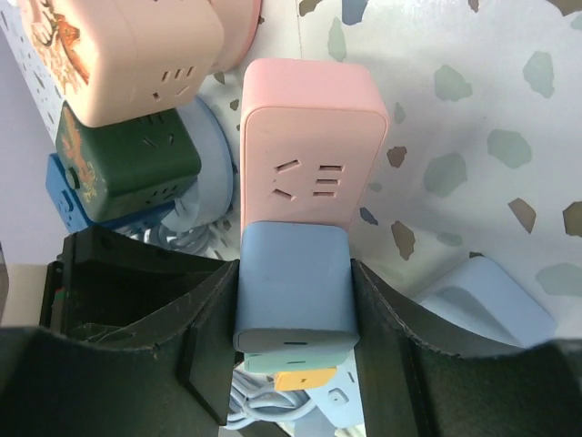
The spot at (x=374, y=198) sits 17.5 centimetres from the camera.
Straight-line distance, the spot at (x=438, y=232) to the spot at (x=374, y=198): 3.4 centimetres.
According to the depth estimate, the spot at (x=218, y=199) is 25.7 centimetres from the camera.
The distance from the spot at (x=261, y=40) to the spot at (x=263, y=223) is 10.5 centimetres.
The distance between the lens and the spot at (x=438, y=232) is 15.8 centimetres.
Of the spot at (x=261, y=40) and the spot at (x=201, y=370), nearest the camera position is the spot at (x=201, y=370).
